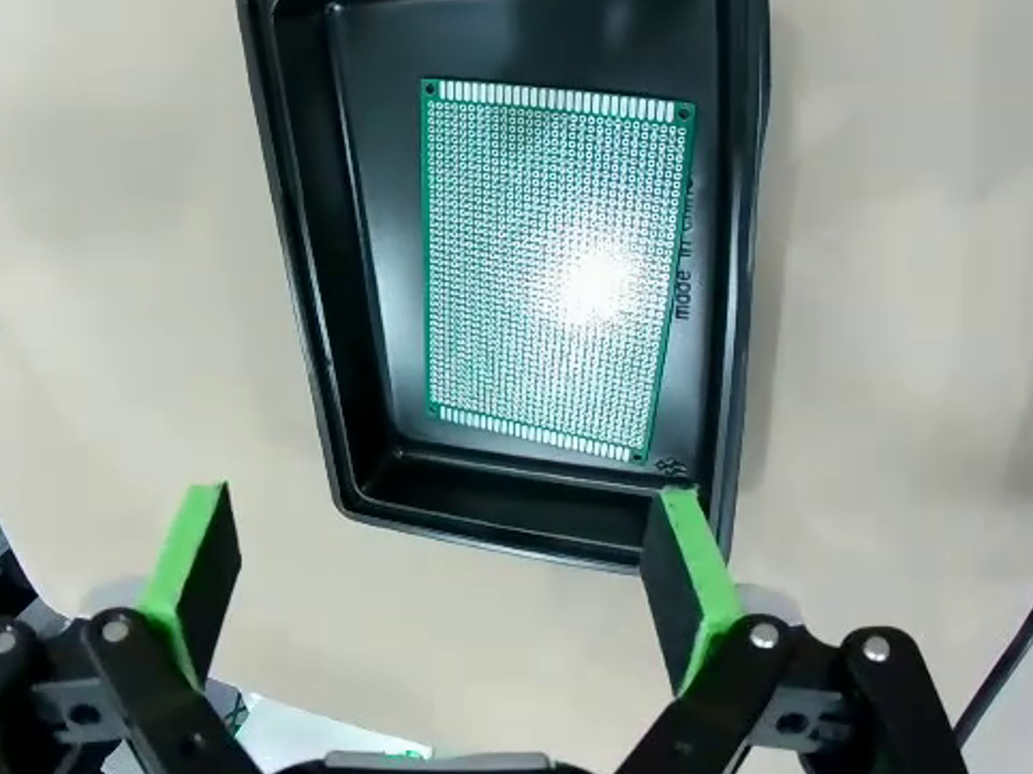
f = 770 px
Query: How broad is the pale green BCB? (in mm) Roughly is fine. Number only.
Result: 80
